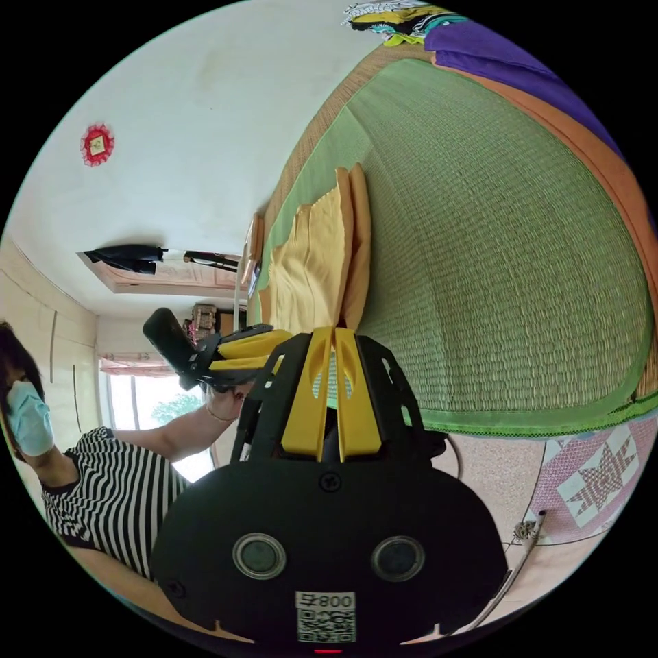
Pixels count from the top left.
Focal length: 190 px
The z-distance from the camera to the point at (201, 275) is 1.975 m.
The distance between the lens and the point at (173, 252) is 1.355 m.
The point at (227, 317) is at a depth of 2.868 m.
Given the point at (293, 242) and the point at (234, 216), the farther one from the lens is the point at (234, 216).
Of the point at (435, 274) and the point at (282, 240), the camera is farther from the point at (282, 240).
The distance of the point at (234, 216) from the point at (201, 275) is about 1.260 m.
